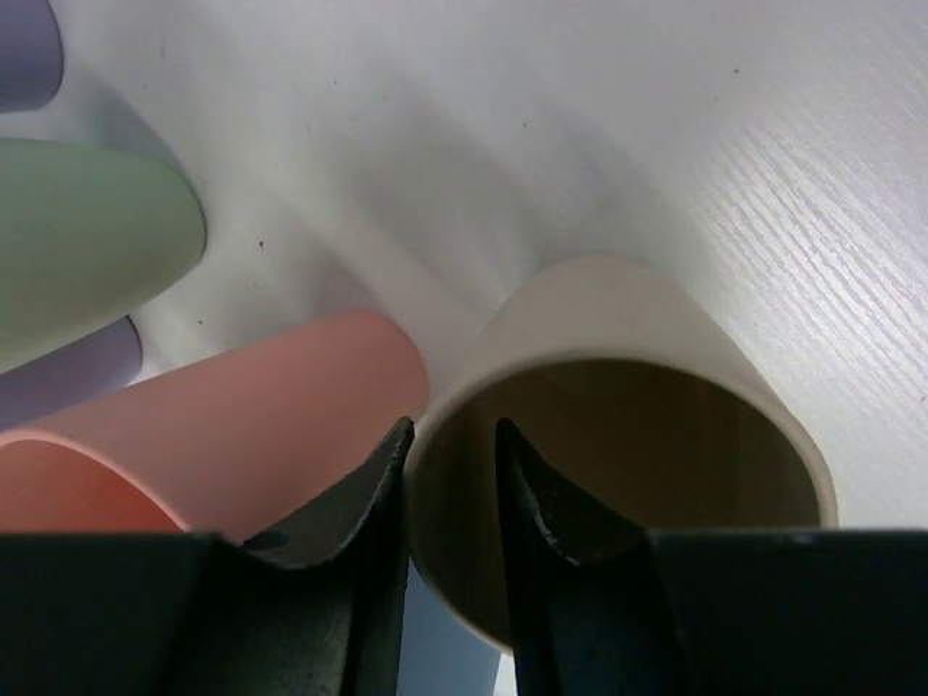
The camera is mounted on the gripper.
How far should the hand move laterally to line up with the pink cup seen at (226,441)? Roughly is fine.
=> 0.05 m to the left.
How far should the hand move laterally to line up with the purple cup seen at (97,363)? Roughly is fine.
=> 0.17 m to the left.
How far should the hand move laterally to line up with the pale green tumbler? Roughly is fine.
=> 0.12 m to the left.
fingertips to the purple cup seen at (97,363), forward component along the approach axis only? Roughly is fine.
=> About 0.08 m.
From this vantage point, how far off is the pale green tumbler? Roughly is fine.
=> About 0.19 m.
